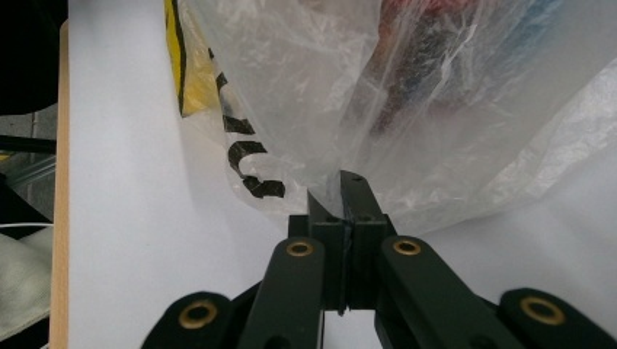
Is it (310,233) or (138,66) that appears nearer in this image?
(310,233)

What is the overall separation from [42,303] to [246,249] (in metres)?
0.148

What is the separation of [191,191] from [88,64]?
0.169 m

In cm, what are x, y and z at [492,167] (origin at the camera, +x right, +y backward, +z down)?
(8.0, -13.6, -0.3)

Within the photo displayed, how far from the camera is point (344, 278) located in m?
0.081

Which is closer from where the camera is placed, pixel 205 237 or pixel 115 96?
pixel 205 237

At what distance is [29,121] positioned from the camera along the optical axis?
52.21 inches

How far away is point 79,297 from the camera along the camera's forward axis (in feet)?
0.482

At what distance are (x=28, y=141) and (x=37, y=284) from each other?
1.215 m

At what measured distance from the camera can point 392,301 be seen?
69 mm

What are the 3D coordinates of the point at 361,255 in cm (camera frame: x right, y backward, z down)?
(1.3, -7.7, 2.0)

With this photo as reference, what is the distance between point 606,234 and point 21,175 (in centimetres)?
159.8

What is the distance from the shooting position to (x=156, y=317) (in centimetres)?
13.5

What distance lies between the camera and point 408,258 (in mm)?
66

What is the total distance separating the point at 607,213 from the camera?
127mm

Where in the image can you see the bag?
[408, 95]

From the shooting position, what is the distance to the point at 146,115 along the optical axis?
0.206 metres
